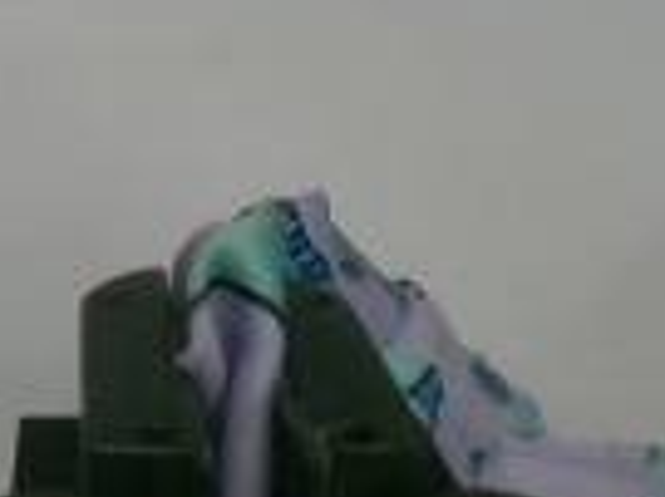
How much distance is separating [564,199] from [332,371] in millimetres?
232

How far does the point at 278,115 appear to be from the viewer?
304mm

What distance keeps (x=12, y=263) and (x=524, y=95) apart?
166 millimetres

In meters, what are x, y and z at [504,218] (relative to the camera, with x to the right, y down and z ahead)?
(0.044, -0.007, 0.303)

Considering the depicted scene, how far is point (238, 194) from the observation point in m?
0.282

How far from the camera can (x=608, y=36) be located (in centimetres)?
36.8

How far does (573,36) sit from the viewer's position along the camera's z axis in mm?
363

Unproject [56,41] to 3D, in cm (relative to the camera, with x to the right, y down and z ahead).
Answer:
(-7.8, -5.9, 29.9)

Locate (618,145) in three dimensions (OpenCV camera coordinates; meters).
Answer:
(0.079, -0.029, 0.335)

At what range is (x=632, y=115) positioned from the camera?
1.134 ft

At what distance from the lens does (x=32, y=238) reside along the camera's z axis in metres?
0.253

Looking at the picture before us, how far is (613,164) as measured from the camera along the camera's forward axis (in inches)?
12.96

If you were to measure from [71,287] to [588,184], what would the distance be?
15.2 cm

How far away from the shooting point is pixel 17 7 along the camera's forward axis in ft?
0.995

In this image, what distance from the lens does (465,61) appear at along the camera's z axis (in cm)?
34.2
